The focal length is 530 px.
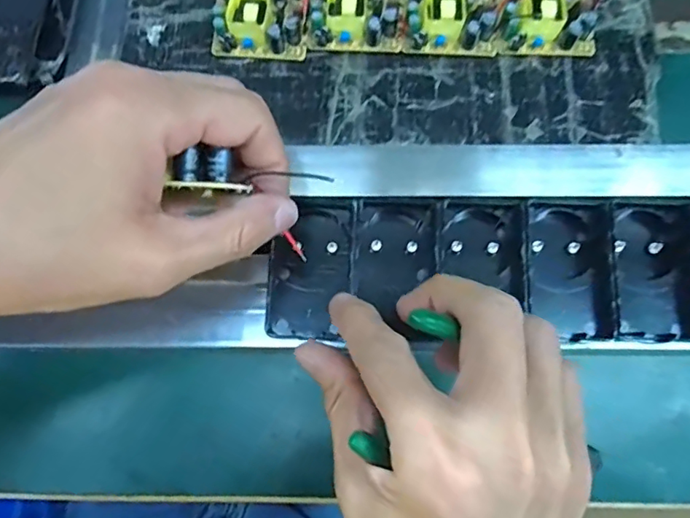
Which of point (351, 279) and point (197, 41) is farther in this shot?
point (197, 41)

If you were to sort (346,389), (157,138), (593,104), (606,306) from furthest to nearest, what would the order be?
(593,104) > (606,306) > (346,389) > (157,138)

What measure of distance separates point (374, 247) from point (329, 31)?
0.161 metres

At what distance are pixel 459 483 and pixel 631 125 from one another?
277 millimetres

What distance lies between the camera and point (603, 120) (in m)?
0.341

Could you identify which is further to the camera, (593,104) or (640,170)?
(593,104)

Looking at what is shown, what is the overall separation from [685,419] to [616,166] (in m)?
0.164

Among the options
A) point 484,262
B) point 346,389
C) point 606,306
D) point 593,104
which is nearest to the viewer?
point 346,389

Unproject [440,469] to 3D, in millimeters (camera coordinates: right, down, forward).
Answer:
(30, 66, 167)

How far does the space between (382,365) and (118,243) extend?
102 millimetres

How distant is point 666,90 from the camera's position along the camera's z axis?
367 mm

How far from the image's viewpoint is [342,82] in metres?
0.354

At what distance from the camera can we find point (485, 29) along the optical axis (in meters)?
0.344

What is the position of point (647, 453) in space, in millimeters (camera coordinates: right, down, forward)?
(182, 117, 323)

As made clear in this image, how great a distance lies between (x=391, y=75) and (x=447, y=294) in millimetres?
198

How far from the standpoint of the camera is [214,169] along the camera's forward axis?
0.209 meters

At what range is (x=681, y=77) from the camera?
1.215 ft

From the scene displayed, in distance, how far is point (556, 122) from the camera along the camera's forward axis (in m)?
0.342

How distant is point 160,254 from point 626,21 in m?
0.350

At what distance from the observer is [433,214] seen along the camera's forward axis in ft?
0.912

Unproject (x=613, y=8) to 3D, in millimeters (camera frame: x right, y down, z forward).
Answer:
(185, -173, 364)

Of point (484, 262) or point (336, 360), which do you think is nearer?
point (336, 360)

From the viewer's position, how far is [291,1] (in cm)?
36.1
